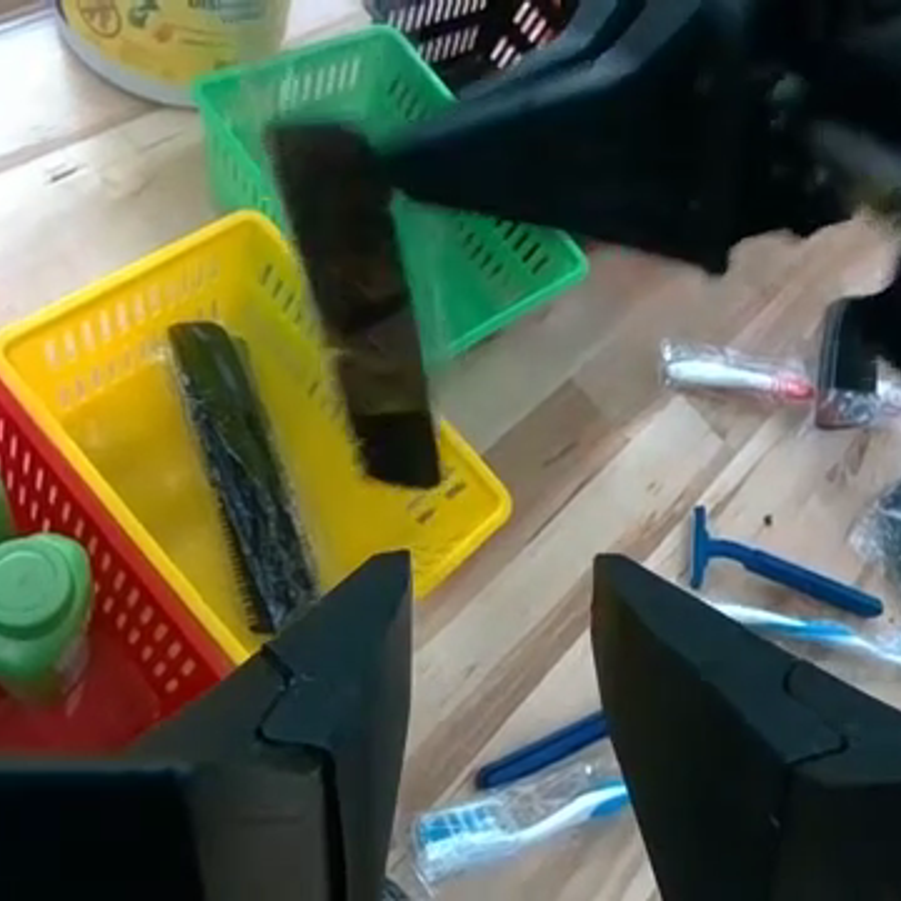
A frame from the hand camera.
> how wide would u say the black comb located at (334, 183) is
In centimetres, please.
2.1
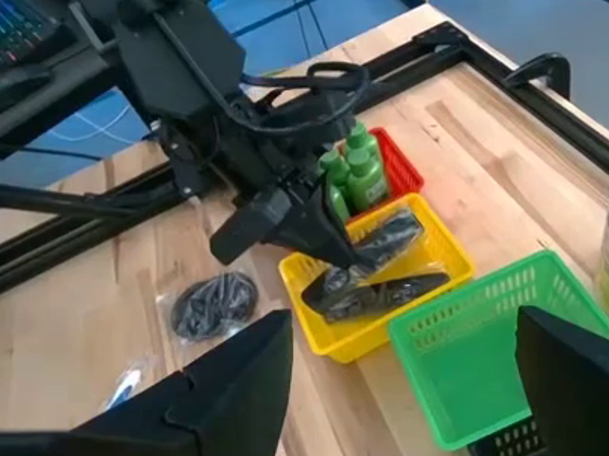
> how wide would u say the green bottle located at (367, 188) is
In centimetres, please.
3.9
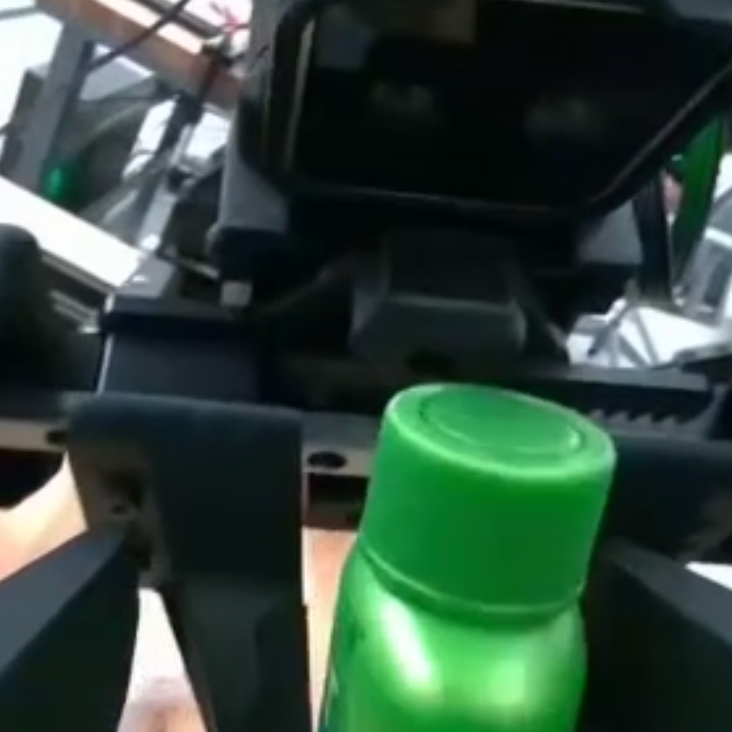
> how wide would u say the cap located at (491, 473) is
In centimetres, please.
2.0
